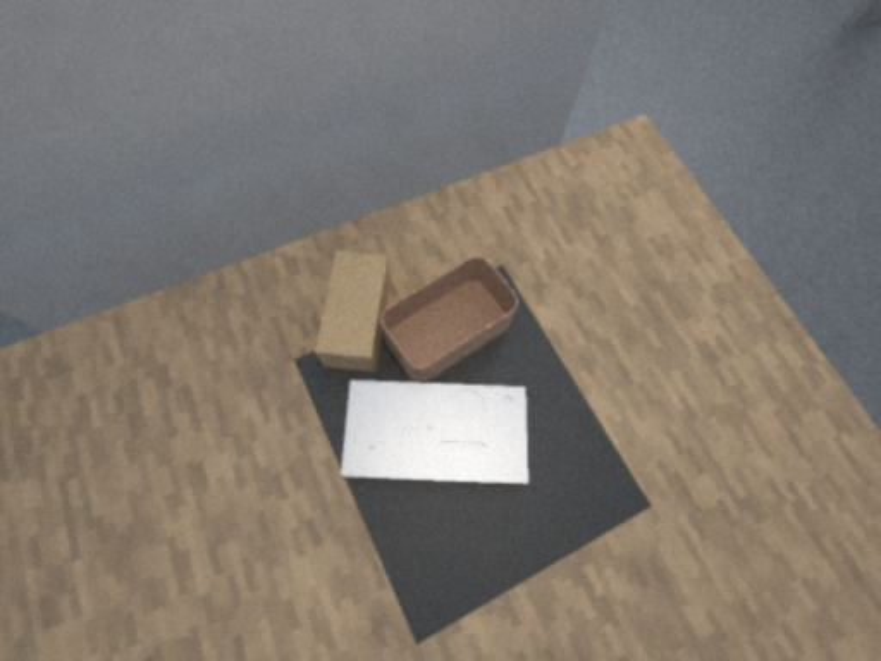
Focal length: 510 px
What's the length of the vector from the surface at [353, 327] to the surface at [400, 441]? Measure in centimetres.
Approximately 15 centimeters.
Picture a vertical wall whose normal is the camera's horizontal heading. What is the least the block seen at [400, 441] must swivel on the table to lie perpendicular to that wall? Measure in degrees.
Approximately 89°.
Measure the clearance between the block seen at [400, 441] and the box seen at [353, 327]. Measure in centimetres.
Approximately 2 centimeters.
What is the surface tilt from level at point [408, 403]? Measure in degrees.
Approximately 0°.
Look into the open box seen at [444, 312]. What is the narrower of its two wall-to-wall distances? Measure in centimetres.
Approximately 9 centimeters.
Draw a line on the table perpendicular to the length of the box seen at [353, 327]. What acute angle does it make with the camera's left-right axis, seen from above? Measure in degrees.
Approximately 3°.
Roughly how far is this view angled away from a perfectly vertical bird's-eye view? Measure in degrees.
Approximately 21°.
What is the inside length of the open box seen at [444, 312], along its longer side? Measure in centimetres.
Approximately 16 centimeters.
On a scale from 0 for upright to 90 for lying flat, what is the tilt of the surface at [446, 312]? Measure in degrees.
Approximately 90°.
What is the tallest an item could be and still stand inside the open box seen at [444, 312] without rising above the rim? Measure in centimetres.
Approximately 7 centimeters.
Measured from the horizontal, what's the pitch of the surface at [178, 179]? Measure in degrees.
Approximately 90°.
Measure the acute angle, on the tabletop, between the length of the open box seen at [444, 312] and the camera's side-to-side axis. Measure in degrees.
Approximately 34°.
